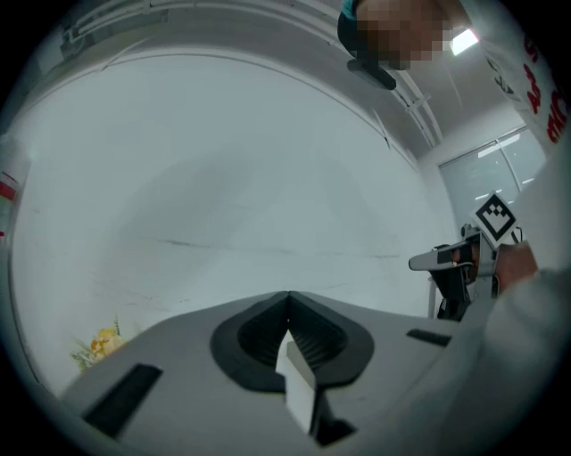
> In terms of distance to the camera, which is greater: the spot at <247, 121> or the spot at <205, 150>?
spot at <247, 121>
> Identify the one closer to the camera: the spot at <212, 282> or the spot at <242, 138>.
spot at <212, 282>
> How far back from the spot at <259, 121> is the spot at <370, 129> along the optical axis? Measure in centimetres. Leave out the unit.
43.2
